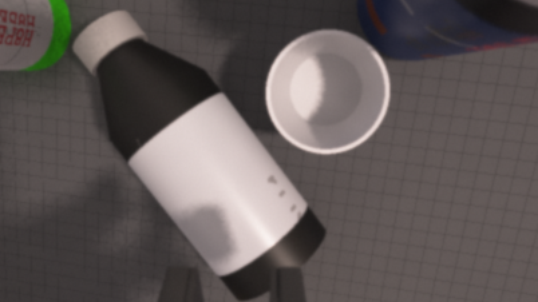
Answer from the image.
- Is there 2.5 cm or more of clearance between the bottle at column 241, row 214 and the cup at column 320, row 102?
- no
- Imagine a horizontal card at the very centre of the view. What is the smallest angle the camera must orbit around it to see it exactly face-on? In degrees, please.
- 12 degrees
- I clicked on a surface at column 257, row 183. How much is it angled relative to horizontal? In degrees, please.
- 48 degrees
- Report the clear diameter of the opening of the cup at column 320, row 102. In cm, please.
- 4.4 cm
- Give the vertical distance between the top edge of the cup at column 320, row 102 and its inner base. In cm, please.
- 4.0 cm
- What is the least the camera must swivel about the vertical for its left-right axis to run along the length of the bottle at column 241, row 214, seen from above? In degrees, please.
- 53 degrees
